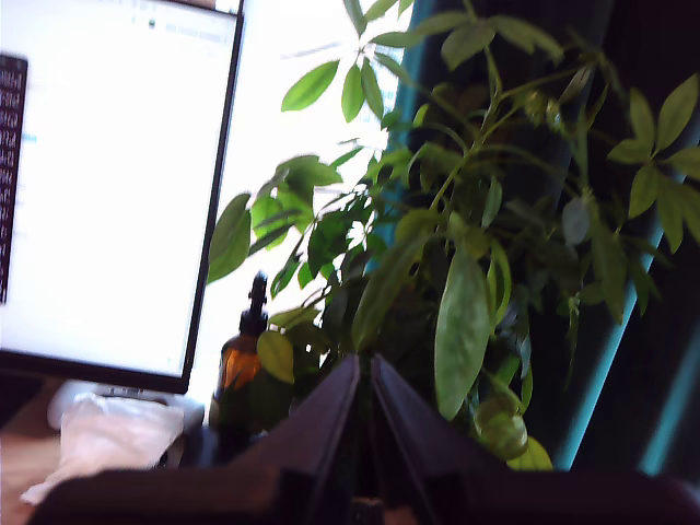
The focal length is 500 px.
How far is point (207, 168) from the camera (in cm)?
41.6
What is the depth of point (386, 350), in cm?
42.5
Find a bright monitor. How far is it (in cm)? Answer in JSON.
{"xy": [109, 185], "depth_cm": 40.9}
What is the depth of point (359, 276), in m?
0.449
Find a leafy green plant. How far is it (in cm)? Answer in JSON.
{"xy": [459, 252], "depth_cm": 25.2}
